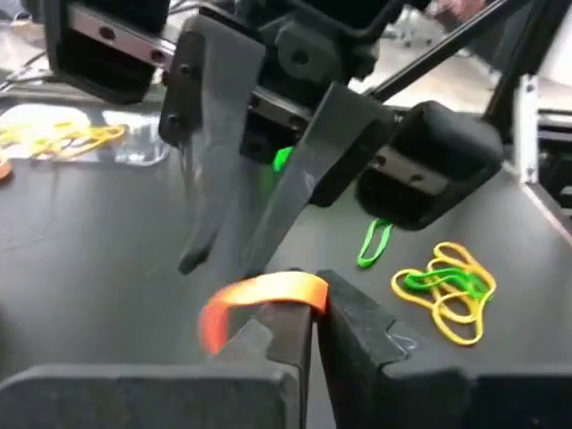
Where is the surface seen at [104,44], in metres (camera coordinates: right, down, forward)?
(-0.074, -0.069, 0.155)

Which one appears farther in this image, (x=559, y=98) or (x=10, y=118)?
(x=559, y=98)

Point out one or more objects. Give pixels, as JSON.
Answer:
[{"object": "orange rubber band", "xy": [256, 297]}]

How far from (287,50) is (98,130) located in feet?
1.374

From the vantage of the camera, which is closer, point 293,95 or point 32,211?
point 293,95

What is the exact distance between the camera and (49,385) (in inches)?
1.34

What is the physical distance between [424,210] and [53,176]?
39.7cm

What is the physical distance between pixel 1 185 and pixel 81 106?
7.57 inches

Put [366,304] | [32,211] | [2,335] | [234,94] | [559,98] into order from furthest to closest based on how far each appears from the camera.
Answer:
[559,98]
[32,211]
[2,335]
[234,94]
[366,304]

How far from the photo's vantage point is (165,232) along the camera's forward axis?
0.364 metres

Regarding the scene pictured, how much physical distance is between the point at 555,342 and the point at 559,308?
0.142 ft

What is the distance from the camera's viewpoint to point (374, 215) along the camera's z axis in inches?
7.69

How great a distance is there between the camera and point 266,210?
12.4 centimetres

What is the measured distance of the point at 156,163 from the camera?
0.458m

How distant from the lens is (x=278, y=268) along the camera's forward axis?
0.341m

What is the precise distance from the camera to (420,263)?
364 millimetres

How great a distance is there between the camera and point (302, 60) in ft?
0.509

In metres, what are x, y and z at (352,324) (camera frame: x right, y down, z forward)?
(0.012, 0.020, 0.071)
